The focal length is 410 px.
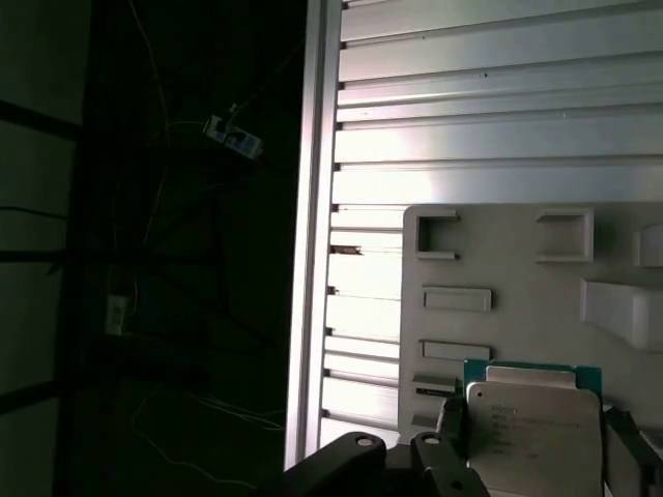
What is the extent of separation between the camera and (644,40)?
0.285m

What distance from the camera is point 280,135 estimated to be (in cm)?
129.1

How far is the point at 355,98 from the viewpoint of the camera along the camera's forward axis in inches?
13.51

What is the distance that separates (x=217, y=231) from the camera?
1361 mm

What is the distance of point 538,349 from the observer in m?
0.301

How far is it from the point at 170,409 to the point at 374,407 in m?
1.287

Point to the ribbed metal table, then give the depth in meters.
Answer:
[497,93], 0.313 meters

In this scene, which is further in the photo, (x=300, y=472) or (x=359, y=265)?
(x=359, y=265)

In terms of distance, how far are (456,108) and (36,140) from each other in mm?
1578

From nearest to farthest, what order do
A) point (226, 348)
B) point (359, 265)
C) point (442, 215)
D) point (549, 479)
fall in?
point (549, 479), point (442, 215), point (359, 265), point (226, 348)

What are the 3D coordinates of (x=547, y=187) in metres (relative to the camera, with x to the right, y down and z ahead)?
(0.161, -0.051, 0.303)

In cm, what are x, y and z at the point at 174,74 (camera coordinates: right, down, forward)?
(-54.7, -64.2, 143.4)

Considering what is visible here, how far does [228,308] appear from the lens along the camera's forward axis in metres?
1.343

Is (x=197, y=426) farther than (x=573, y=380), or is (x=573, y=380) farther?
(x=197, y=426)

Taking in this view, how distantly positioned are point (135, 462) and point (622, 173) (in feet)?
5.443

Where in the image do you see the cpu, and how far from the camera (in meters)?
(534,419), 0.150 meters

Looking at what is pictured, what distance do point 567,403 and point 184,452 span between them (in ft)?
4.899

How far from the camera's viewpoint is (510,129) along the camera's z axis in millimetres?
310

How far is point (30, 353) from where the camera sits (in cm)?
145.5
